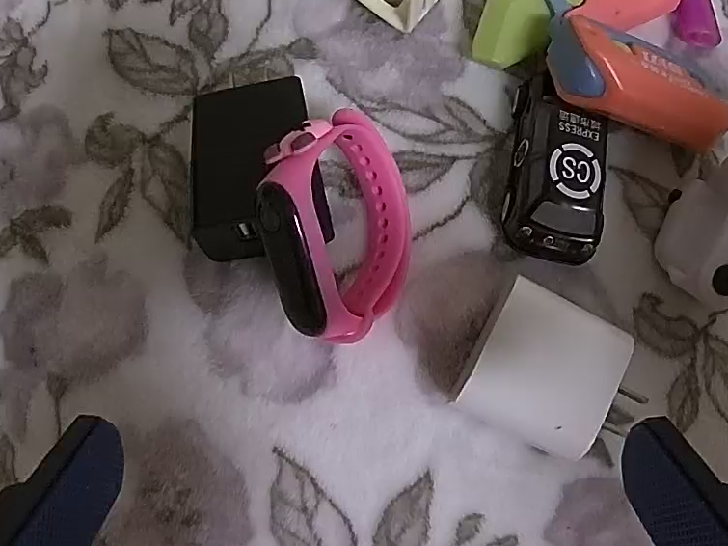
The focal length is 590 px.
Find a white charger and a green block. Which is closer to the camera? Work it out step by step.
White charger: at (546, 371), depth ≈ 15.6 cm
Green block: at (512, 23), depth ≈ 20.3 cm
Comparison: 15.6 < 20.3
Answer: white charger
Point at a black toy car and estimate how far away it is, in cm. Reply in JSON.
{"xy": [558, 177], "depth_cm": 17.4}
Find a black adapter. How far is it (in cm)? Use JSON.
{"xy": [235, 159], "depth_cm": 17.7}
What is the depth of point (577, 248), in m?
0.181
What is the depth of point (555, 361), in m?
0.157
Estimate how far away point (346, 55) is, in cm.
21.9
